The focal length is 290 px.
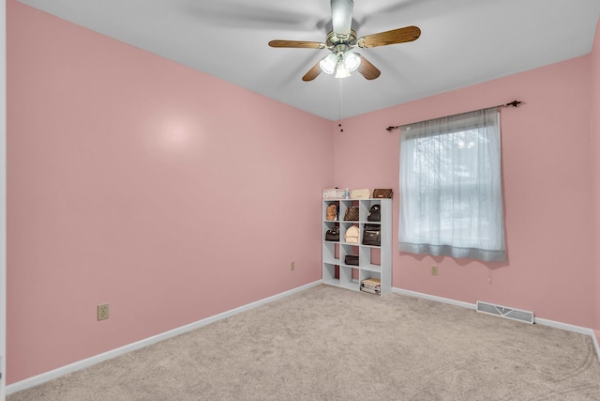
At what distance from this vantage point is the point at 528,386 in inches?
76.3

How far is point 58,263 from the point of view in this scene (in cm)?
212

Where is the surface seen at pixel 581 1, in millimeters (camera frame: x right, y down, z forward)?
(1960, -1383, 2002)

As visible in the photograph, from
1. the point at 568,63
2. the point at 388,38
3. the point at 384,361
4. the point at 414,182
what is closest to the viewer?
the point at 388,38

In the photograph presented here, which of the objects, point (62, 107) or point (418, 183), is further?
point (418, 183)

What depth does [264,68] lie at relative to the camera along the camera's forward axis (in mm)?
2932

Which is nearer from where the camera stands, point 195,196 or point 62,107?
point 62,107

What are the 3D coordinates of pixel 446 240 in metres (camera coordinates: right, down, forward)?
(1.78, 0.49, 3.49)

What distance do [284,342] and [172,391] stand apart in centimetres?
96

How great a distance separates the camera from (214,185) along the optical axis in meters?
3.11

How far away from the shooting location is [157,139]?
2664 mm

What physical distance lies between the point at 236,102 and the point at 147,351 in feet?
8.63

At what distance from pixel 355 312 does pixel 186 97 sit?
2928 millimetres

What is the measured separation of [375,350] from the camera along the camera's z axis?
2.42 m

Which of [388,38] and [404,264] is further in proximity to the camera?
[404,264]

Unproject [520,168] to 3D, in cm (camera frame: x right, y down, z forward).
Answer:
(233, -34, 304)

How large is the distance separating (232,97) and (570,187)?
11.7ft

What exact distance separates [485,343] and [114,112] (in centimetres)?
374

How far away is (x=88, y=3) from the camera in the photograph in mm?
2008

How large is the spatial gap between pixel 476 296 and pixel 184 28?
4.00 metres

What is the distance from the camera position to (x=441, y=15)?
7.00 feet

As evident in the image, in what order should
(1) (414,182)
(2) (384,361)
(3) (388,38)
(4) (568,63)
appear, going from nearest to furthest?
(3) (388,38) < (2) (384,361) < (4) (568,63) < (1) (414,182)
